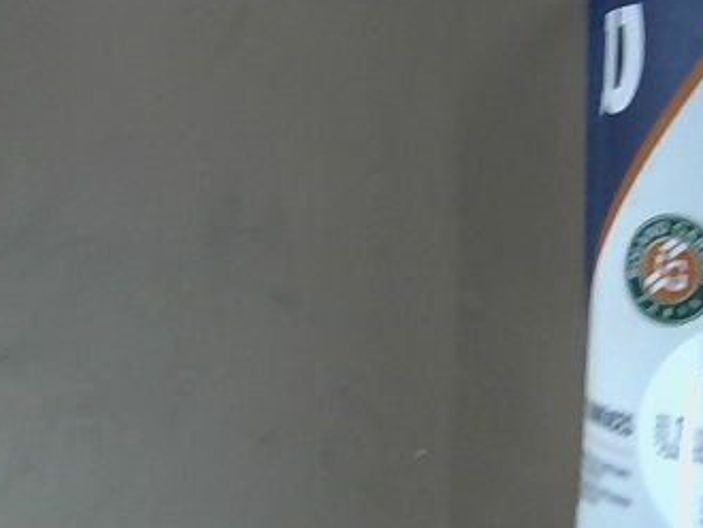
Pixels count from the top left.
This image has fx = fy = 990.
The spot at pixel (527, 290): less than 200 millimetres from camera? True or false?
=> False
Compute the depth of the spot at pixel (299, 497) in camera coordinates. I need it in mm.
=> 339 millimetres
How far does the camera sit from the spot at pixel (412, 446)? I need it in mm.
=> 338 millimetres
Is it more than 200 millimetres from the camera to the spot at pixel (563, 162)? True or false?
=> True
